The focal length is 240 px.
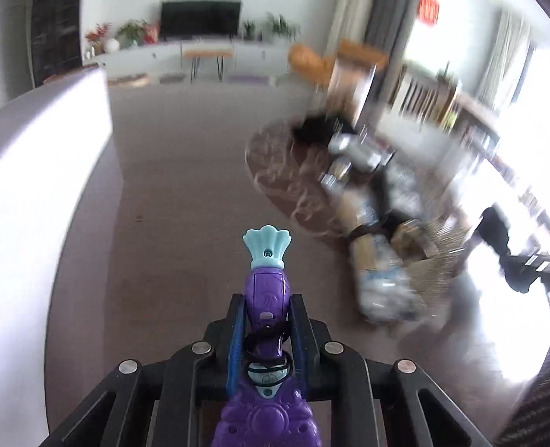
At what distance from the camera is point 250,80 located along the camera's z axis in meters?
2.21

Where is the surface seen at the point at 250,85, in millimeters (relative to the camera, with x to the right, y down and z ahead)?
(-52, -315, 486)

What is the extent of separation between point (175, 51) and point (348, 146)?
274.5 cm

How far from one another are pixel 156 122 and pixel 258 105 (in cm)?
18.4

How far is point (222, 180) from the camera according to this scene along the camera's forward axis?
0.24m

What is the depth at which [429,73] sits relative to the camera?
5.590 ft

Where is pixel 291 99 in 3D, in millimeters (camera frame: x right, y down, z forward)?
(36, -257, 455)

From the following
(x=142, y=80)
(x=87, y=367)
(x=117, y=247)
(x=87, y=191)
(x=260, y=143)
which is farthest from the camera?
(x=142, y=80)

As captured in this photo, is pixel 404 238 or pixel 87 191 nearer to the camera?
pixel 404 238

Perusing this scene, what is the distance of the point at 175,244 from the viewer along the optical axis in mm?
175

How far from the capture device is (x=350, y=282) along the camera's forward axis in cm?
18.2

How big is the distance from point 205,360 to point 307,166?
249mm

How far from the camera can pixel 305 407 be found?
0.08 meters

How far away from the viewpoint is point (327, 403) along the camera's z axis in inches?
4.60

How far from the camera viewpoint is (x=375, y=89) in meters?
2.25

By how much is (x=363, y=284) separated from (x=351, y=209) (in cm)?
7.6

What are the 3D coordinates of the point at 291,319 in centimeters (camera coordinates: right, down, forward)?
(0.7, 4.0, 9.7)

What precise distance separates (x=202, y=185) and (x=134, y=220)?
74 mm

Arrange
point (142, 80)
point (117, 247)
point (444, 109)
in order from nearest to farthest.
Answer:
point (117, 247)
point (444, 109)
point (142, 80)

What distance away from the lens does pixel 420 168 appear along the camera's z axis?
0.37 meters

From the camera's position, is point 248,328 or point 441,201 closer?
point 248,328

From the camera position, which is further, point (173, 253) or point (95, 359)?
point (173, 253)

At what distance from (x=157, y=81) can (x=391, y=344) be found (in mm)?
2680
